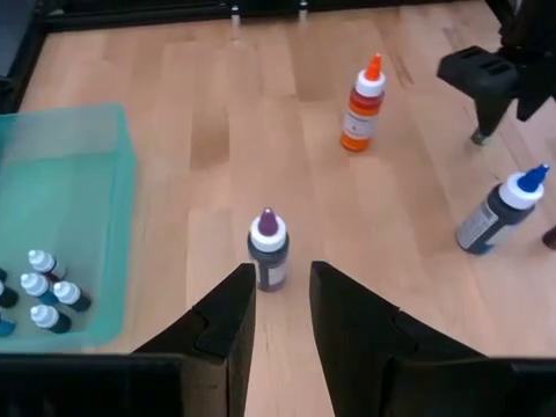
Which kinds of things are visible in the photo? Bottles, a plastic bin, a tabletop, black gripper fingers
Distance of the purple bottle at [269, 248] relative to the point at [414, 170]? 23.5 centimeters
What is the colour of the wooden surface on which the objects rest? Light brown
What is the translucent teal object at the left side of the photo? A plastic bin
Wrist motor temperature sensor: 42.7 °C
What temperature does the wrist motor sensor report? 42.7 °C
